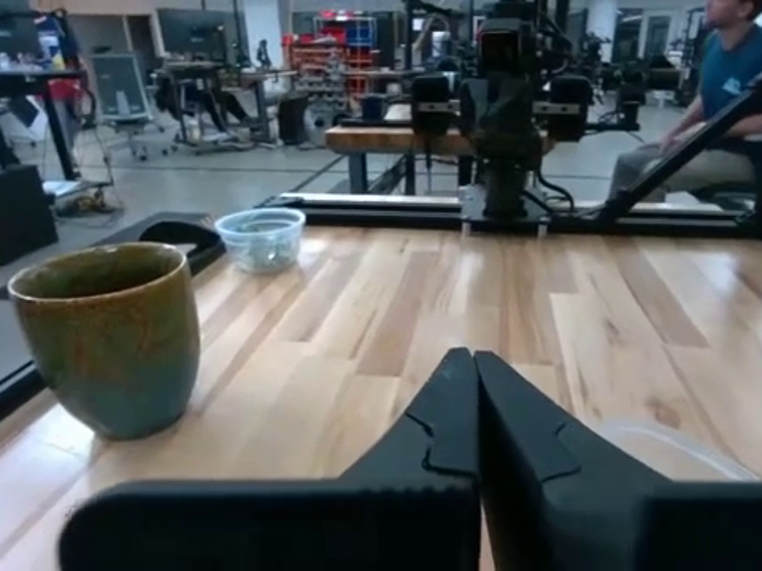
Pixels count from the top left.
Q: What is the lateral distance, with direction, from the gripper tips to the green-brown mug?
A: Left: 7.6 inches.
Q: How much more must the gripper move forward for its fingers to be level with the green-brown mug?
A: 6.6 inches.
